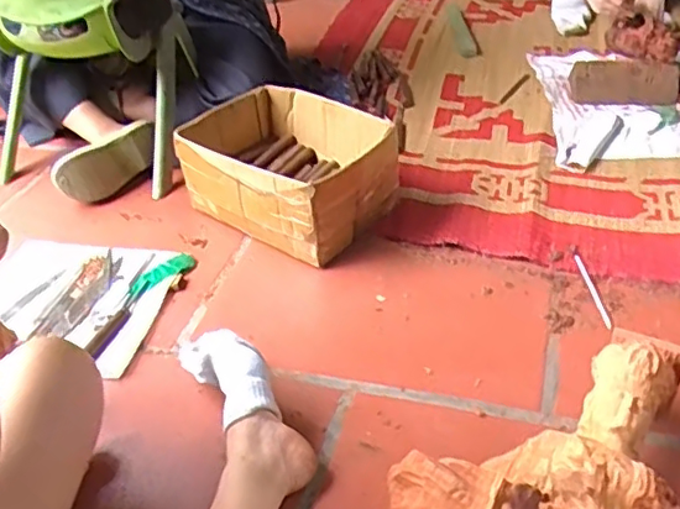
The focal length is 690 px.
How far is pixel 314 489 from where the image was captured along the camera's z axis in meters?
0.801

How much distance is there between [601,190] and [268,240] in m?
0.578

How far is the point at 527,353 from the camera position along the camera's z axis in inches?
36.30

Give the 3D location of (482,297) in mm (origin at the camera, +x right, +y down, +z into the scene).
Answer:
(210, 63, 1017)

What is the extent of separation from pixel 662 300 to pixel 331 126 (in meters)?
0.606

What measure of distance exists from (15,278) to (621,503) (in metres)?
0.919

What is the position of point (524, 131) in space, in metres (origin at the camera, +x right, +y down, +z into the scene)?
(0.362, -0.241, 1.356)

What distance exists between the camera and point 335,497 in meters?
0.780

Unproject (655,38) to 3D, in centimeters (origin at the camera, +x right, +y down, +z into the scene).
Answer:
(63.8, -43.6, 140.0)

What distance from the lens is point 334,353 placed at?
3.172ft

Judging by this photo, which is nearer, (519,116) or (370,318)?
(370,318)

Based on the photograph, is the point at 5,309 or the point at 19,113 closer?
the point at 5,309

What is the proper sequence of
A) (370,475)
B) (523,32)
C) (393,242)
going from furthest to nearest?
(523,32) → (393,242) → (370,475)

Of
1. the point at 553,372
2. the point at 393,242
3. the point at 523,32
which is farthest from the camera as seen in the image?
the point at 523,32

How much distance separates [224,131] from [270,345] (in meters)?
0.451

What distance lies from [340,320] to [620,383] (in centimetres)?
40.1

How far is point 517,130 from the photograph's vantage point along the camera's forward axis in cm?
136.8

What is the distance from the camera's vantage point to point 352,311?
3.327 feet

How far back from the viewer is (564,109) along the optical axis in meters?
1.392

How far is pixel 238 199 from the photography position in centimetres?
112.4

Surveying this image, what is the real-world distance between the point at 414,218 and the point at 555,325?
1.025 ft

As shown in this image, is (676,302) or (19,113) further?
(19,113)

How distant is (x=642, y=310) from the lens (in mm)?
965
